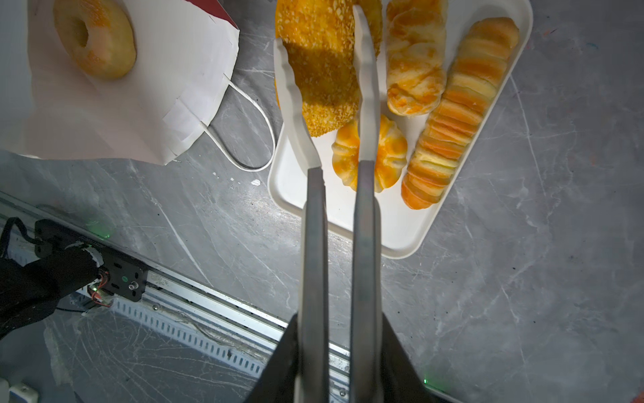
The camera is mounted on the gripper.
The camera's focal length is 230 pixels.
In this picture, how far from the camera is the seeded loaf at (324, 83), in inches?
6.6 in
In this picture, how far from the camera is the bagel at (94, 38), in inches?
10.3 in
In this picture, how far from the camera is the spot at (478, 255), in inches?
12.2 in
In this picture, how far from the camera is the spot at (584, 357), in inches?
12.8 in
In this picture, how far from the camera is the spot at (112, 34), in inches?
10.4 in
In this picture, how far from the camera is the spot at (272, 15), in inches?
10.6 in
